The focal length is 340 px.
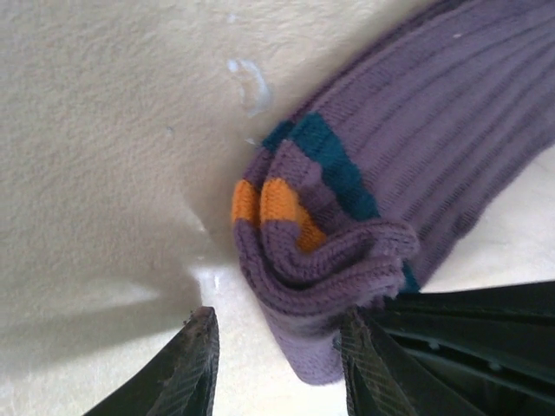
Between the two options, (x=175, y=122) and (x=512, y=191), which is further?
(x=512, y=191)

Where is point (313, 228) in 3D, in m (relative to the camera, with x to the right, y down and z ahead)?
(0.012, 0.007, 0.099)

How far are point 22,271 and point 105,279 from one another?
0.055 ft

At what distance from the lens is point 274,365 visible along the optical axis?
12.7cm

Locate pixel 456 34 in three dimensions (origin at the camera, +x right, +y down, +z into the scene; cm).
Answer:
(5.7, -5.3, 10.4)

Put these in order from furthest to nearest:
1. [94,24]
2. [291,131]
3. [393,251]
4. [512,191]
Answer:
[512,191]
[393,251]
[291,131]
[94,24]

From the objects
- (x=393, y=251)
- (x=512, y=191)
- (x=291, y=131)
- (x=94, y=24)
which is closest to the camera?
(x=94, y=24)

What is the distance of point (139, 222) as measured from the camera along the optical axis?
0.266ft

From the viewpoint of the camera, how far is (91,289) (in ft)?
0.268

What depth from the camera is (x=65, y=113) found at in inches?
2.59

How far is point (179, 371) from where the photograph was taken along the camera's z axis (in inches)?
2.55

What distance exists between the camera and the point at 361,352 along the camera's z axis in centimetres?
7.5

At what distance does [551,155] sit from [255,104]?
170 millimetres

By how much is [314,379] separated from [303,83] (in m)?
0.100

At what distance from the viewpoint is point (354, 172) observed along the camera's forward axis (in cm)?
10.1

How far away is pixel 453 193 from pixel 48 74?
0.136 metres

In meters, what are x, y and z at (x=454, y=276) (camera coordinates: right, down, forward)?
(0.091, 0.036, 0.170)

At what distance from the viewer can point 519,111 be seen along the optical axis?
0.459 ft

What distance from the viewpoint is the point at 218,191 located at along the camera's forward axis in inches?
3.48

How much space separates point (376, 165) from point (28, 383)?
0.111 meters

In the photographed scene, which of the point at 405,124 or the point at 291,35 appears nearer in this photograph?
the point at 291,35

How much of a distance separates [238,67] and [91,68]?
31 mm
